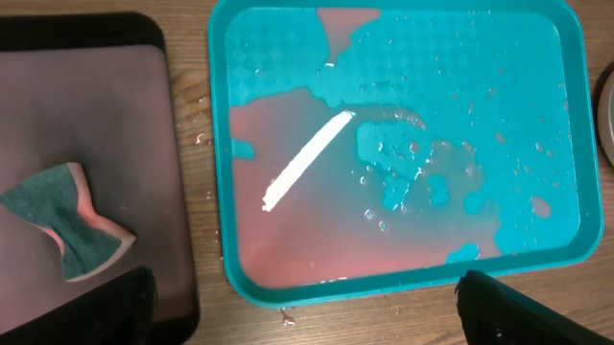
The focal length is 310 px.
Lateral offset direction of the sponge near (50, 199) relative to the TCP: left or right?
Confirmed: left.
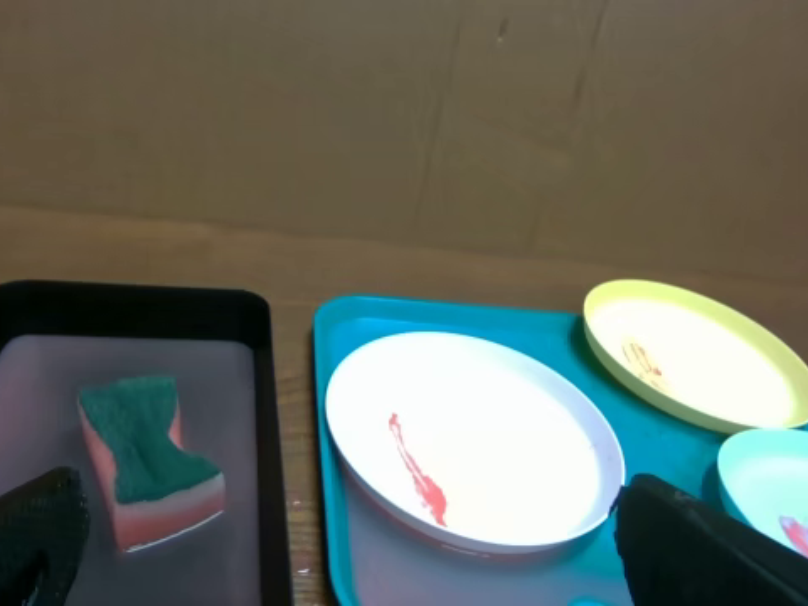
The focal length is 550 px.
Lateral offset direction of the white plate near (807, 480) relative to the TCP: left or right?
Confirmed: right.
